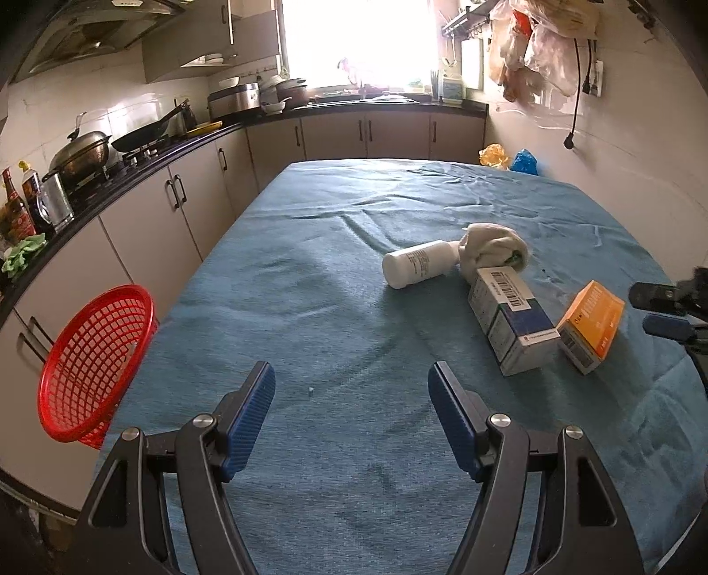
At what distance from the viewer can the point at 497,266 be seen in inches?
7.57

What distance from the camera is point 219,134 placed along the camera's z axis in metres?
1.09

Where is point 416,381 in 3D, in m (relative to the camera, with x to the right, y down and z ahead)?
(0.040, 0.055, 0.162)

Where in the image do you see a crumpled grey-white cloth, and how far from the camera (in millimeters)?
[491, 248], 189 millimeters

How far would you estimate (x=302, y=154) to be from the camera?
1.46 meters

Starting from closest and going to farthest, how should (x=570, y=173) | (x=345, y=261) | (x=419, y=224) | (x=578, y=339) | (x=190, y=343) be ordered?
(x=578, y=339)
(x=190, y=343)
(x=345, y=261)
(x=419, y=224)
(x=570, y=173)

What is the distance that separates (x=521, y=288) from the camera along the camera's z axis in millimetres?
170

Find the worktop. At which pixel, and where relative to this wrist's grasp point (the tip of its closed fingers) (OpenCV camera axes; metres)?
(336, 283), offset (-0.013, -0.043, 0.103)

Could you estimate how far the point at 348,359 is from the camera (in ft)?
0.58

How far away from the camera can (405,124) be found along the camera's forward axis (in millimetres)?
1294

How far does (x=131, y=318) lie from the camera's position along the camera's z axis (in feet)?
0.85

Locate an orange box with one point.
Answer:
[591,327]

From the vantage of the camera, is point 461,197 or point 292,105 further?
point 292,105

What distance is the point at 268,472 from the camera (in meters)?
0.12

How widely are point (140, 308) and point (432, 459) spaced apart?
31.6cm

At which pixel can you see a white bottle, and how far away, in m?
[418, 264], 0.210 m

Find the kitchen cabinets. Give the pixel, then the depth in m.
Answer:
[146,230], 0.740 m

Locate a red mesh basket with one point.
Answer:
[95,363]

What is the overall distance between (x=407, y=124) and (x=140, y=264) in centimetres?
145.6

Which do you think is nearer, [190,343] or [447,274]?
[190,343]

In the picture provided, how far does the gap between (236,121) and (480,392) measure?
5.874ft

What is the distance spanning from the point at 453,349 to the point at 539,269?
0.506ft

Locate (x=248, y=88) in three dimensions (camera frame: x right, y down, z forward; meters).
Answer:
(-0.628, -1.246, 1.210)
